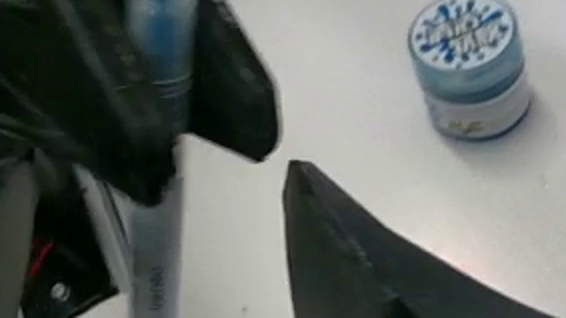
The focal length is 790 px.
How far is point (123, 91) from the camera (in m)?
0.12
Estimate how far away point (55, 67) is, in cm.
12.8
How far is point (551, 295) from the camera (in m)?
0.42
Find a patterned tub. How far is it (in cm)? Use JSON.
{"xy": [467, 61], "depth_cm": 44.9}
